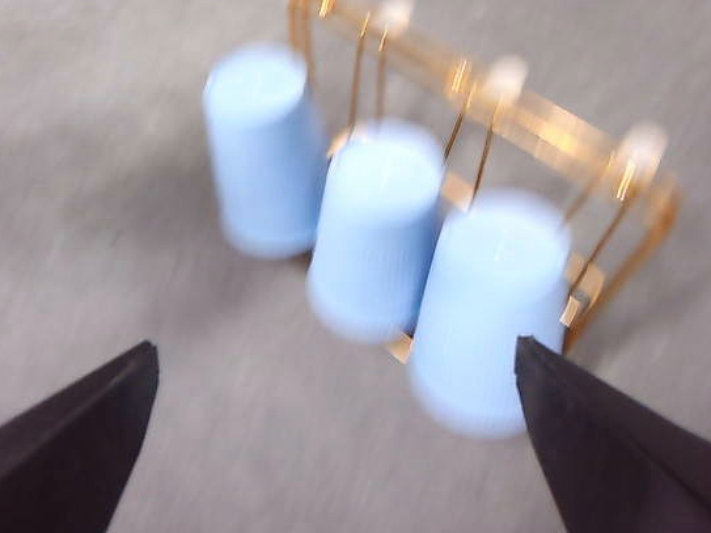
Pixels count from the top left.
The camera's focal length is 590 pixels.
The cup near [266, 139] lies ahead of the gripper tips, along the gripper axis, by 19.7 centimetres.
